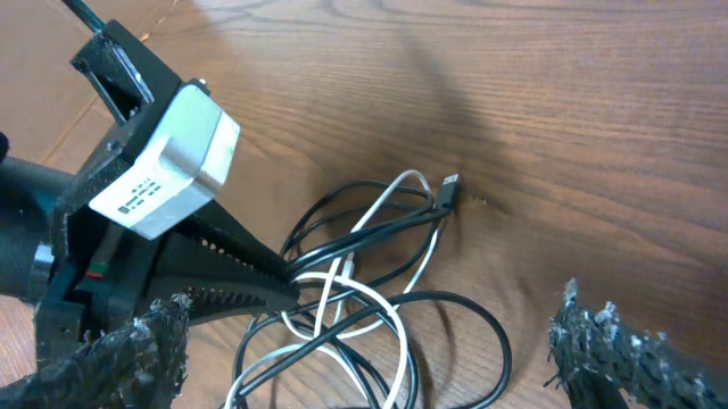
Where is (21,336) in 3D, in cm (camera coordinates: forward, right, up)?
(46.6, -43.3, -17.1)

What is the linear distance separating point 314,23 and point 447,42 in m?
0.222

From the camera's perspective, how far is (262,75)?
0.502 meters

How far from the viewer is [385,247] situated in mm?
292

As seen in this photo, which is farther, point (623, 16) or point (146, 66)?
point (623, 16)

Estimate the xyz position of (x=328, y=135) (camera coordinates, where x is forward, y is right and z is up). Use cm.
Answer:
(38.4, -3.4, 6.9)

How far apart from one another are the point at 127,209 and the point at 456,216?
214 millimetres

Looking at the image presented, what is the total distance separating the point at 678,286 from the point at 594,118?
0.126 m

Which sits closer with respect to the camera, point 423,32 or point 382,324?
point 382,324

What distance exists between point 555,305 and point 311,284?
6.97 inches

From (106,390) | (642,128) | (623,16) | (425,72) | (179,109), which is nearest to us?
(106,390)

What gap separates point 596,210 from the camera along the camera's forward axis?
0.235 meters

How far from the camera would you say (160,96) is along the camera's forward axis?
0.403ft

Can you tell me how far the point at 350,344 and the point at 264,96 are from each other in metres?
0.340

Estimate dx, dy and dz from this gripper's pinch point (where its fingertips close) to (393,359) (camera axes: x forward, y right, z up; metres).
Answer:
(0.153, 0.022, -0.071)

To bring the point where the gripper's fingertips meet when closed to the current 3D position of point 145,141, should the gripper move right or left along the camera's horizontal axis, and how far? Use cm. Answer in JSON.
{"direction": "left", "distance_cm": 6.8}

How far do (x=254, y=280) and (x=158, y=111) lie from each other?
9.3 centimetres

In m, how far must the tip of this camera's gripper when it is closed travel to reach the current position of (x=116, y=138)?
0.097

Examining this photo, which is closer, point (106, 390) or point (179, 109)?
point (106, 390)

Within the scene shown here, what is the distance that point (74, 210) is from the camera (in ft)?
0.438

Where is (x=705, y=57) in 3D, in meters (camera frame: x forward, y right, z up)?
(0.250, 0.236, 0.099)

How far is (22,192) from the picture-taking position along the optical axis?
14.5 cm

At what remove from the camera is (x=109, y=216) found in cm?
13.1

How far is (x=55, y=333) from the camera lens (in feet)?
0.422

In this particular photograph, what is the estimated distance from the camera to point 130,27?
0.786 meters

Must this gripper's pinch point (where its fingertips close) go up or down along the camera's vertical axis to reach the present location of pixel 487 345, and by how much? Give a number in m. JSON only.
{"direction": "down", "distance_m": 0.054}

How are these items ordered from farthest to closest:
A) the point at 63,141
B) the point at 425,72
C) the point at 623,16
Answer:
the point at 63,141 → the point at 425,72 → the point at 623,16
